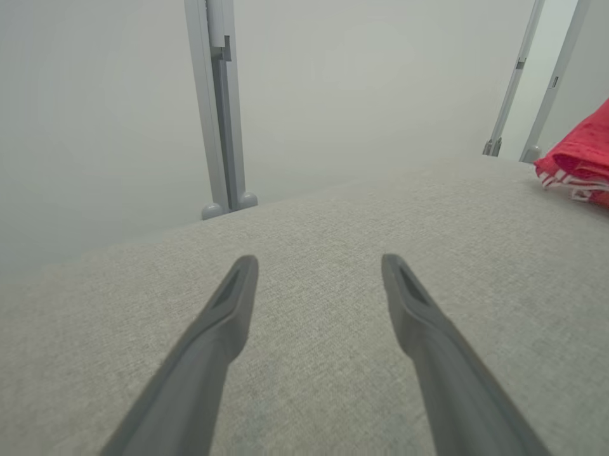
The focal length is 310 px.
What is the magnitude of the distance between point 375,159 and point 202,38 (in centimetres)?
48.2

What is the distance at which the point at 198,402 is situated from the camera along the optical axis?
0.062m

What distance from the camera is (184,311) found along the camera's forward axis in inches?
7.12

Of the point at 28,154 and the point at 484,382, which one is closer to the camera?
the point at 484,382

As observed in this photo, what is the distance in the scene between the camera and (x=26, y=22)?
355 mm

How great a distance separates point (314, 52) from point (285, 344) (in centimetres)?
57.8

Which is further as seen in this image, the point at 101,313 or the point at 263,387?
the point at 101,313

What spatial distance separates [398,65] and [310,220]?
1.987 feet

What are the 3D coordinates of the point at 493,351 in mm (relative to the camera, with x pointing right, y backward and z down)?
(100, -153, 66)

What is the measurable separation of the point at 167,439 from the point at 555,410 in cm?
16.3

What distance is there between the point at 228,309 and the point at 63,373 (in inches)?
4.88

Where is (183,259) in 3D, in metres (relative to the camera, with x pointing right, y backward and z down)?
(-0.088, -0.232, 0.023)

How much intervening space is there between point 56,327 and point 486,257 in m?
0.291

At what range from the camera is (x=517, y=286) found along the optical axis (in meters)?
0.204

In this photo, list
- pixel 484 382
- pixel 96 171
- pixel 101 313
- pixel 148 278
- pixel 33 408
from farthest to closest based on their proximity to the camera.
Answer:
pixel 96 171
pixel 148 278
pixel 101 313
pixel 33 408
pixel 484 382

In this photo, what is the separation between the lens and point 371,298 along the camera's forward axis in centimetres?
18.9

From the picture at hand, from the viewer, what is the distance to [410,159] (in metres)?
0.896

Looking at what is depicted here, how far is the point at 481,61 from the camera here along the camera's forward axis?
2.884 ft

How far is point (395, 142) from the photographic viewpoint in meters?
0.821

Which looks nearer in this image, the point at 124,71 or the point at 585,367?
the point at 585,367

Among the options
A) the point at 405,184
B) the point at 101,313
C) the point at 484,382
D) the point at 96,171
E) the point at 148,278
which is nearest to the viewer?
the point at 484,382

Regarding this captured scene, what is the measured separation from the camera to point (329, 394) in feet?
0.438

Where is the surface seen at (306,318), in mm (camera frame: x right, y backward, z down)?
(1, -173, 52)
